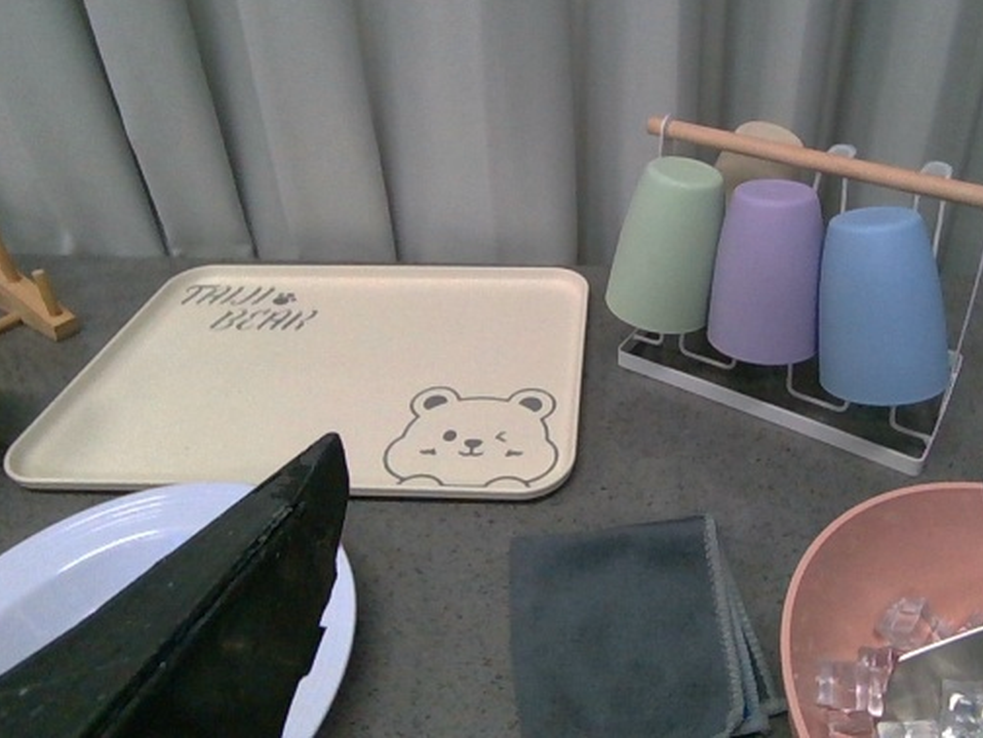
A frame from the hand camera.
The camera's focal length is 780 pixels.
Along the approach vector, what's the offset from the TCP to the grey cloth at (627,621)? 7.2 inches
